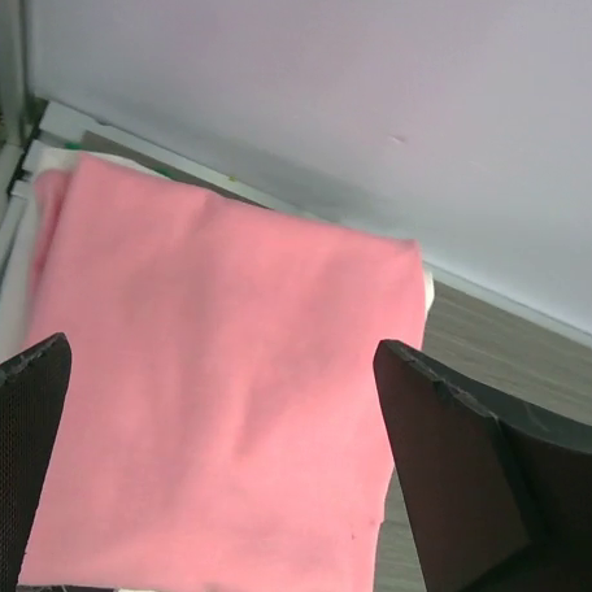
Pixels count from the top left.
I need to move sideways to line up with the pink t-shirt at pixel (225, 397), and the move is 0.003 m left.
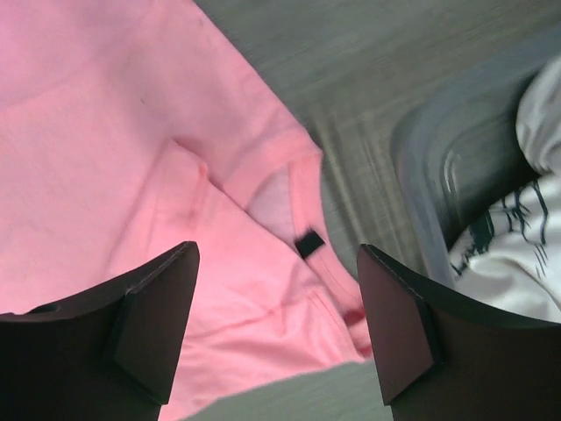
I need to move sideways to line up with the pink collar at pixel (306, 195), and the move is 0.020 m right.
